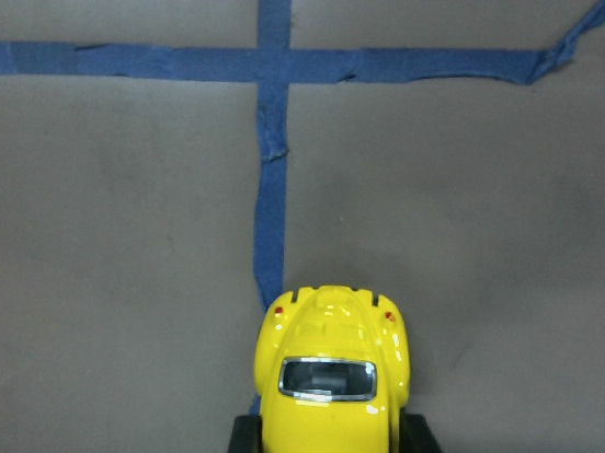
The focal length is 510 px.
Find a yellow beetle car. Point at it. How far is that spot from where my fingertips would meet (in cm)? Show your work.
Where the fingertips would meet: at (330, 449), depth ≈ 16.0 cm
Yellow beetle car: at (331, 355), depth ≈ 14.3 cm
Forward = object depth − fingertip depth = 14.3 − 16.0 = -1.7 cm
Right of the fingertips ≈ -0.1 cm
Down from the fingertips ≈ -3.3 cm
Distance = √(forward² + right² + down²) = √((-1.7)² + (-0.1)² + (-3.3)²) = 3.7 cm
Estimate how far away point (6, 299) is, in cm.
17.7
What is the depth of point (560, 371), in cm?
16.5
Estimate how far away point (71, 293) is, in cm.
17.5
